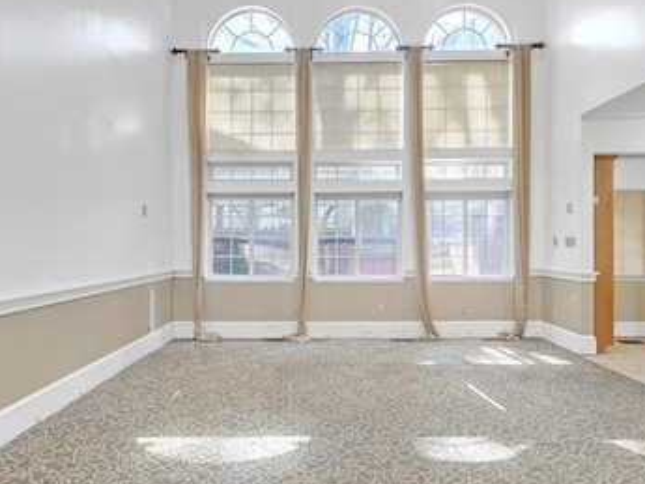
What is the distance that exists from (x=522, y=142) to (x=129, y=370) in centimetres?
540

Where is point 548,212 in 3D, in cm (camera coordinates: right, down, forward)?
(291, -39, 705)

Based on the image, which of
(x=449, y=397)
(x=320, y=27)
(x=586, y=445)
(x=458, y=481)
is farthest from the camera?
(x=320, y=27)

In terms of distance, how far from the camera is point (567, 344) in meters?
6.52

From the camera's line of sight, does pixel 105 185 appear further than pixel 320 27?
No

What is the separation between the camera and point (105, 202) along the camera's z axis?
191 inches

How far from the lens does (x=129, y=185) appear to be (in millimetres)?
5443

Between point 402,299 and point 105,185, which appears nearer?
point 105,185

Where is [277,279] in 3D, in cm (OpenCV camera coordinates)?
(-60, 49, 721)

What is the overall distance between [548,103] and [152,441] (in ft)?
20.3

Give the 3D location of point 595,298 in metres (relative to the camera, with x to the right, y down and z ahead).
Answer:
(3.16, 0.64, 6.39)

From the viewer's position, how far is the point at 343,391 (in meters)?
4.63

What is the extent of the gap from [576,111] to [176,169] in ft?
16.2

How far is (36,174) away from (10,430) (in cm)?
167

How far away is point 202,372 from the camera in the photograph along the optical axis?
17.3 feet

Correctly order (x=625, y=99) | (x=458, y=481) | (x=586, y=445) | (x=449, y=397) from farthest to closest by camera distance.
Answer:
(x=625, y=99) → (x=449, y=397) → (x=586, y=445) → (x=458, y=481)

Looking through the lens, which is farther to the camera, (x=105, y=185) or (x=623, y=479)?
(x=105, y=185)

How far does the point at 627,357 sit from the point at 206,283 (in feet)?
16.7

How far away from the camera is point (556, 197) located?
22.4 feet

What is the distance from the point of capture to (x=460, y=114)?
7.16m

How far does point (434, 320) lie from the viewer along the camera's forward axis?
723 cm

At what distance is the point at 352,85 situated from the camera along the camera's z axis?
7177 millimetres

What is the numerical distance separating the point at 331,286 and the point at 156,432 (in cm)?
389
